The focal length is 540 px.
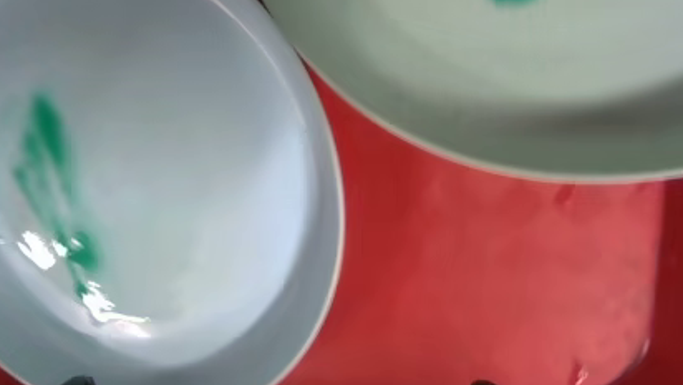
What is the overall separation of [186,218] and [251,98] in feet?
0.17

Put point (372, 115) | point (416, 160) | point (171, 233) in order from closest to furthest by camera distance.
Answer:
point (372, 115) < point (416, 160) < point (171, 233)

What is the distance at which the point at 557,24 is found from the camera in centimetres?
15.9

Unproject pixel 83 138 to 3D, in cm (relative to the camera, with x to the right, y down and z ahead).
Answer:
(-9.8, -2.1, 19.5)

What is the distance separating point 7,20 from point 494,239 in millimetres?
189

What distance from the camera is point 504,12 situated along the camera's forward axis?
160mm

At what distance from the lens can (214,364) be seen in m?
0.21

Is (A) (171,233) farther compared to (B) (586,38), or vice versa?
(A) (171,233)

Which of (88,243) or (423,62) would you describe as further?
(88,243)

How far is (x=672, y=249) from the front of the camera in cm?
16.9

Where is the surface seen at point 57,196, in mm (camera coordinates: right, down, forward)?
(-114, 2, 205)

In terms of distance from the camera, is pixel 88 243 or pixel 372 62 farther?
pixel 88 243

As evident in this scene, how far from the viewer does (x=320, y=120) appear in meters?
0.17

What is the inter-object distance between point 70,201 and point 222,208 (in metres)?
0.07

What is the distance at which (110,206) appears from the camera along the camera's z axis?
20.1cm

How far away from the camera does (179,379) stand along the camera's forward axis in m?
0.21

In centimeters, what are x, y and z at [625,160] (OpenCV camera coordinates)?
(7.5, -0.8, 15.2)

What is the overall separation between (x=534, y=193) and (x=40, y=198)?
0.605 feet

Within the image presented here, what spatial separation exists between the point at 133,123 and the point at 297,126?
6.2 cm

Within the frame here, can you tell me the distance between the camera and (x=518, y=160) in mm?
157

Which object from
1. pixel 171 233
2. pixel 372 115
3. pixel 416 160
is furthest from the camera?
pixel 171 233

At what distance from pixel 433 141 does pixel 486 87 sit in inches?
1.01

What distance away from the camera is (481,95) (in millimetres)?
166
